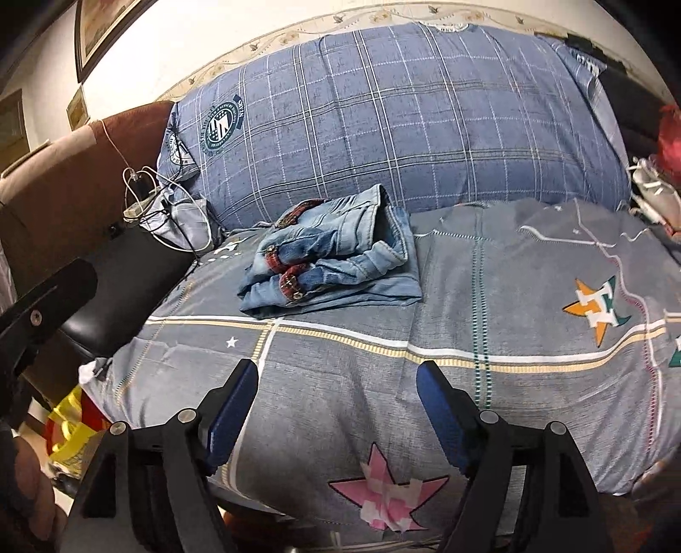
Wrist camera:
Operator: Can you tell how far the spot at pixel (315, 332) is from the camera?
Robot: 28.2 centimeters
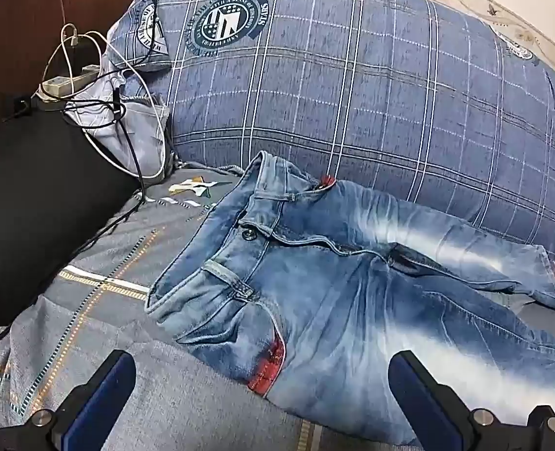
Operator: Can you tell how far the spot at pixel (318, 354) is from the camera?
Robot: 23.5 centimeters
